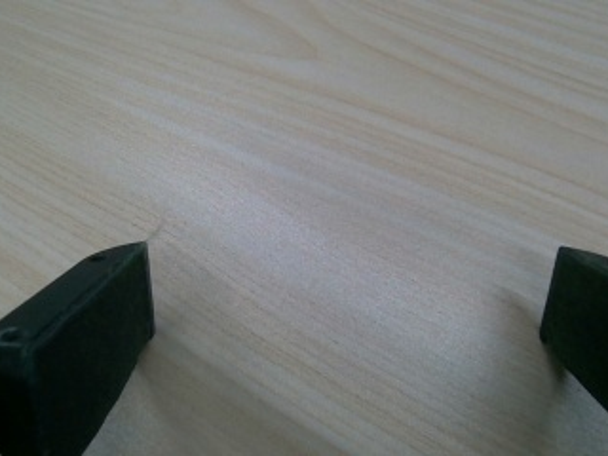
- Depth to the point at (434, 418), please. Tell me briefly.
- I'd say 8.9 centimeters.
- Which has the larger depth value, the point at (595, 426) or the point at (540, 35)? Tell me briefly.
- Looks like the point at (540, 35).
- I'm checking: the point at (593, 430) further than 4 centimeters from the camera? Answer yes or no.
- Yes
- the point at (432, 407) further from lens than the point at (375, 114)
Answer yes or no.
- No
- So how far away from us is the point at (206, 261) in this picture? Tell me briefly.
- The depth is 10.7 centimeters.
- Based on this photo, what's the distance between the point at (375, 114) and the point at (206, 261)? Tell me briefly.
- 6.8 centimeters
